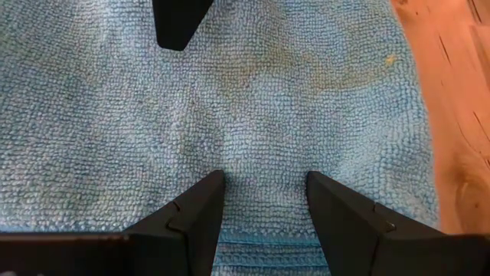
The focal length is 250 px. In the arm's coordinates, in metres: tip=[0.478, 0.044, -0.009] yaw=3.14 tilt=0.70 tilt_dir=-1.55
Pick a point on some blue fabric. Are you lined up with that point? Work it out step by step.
Blue fabric: pixel (285, 98)
Where the gripper would land if lowered vertically: (269, 183)
Gap right in the picture ≈ 0.009 m
Gap up in the picture ≈ 0.042 m
Picture right, in the arm's axes = (cos(yaw), sin(yaw)) = (cos(3.14), sin(3.14)) = (-1.000, 0.002)
Picture up, in the arm's axes = (-sin(yaw), cos(yaw)) = (-0.002, -1.000)
Move = gap right · picture right + gap up · picture up = 0.009 · (-1.000, 0.002) + 0.042 · (-0.002, -1.000) = (-0.009, -0.042) m
Goal = tip + move = (0.478, 0.044) + (-0.009, -0.042) = (0.469, 0.002) m
Distance to move = √((-0.009)² + (-0.042)²) = 0.043 m
Lined up (within 0.02 m)? 0.043 ≥ 0.02, so no
